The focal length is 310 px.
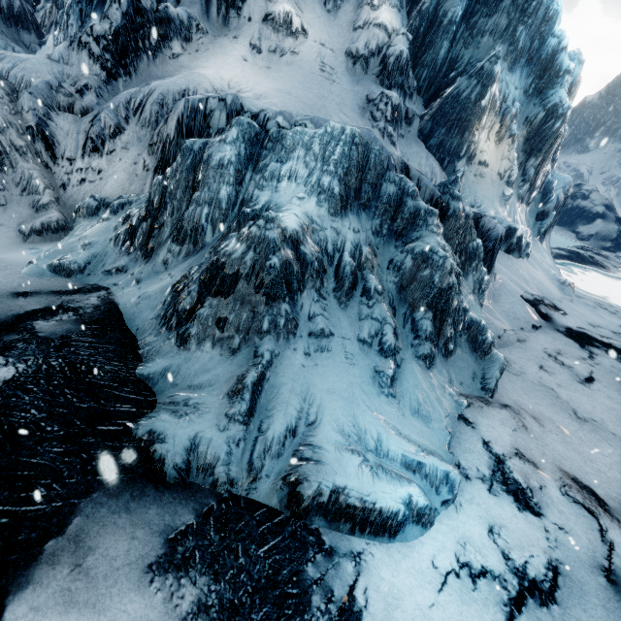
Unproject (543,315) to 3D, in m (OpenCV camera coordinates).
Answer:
(10.22, 0.23, 13.59)

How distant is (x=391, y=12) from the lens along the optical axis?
18.3m

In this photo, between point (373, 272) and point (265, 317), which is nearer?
point (265, 317)

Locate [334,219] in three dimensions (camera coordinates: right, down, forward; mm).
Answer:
(605, -2310, 7906)

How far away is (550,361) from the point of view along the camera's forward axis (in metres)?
10.8

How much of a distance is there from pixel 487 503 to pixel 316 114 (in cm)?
1489

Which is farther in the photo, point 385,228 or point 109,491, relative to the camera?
point 385,228

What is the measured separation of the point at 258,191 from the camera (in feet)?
26.6

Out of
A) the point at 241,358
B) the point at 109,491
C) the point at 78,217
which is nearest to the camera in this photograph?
the point at 109,491

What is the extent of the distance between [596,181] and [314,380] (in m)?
93.3

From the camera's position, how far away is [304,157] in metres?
8.06

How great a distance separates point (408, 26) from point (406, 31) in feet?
3.44

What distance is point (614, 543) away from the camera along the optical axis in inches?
220

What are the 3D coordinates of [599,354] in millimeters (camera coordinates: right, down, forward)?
(10975, 1678, 11805)

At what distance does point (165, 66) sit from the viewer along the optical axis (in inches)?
519

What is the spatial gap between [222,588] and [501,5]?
88.9 ft

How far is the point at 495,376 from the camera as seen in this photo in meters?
8.41

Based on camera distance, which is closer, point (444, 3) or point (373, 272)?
point (373, 272)

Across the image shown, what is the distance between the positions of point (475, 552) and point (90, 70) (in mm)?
17459

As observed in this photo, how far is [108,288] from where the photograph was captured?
8.06 metres

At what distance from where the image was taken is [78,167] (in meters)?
10.2

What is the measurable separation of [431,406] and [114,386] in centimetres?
642

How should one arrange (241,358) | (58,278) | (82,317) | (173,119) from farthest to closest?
(173,119)
(58,278)
(82,317)
(241,358)
